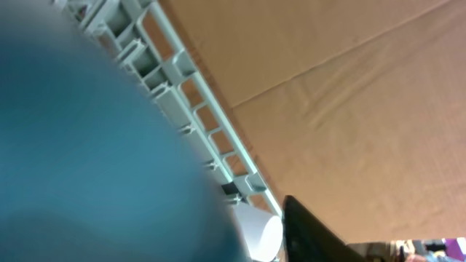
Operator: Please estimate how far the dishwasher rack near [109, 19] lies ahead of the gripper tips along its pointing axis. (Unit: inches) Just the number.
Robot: 9.9
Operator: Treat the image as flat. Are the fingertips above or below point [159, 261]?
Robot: above
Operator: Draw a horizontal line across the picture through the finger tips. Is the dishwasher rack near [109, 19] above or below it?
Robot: above
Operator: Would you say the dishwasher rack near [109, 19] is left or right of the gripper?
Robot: left
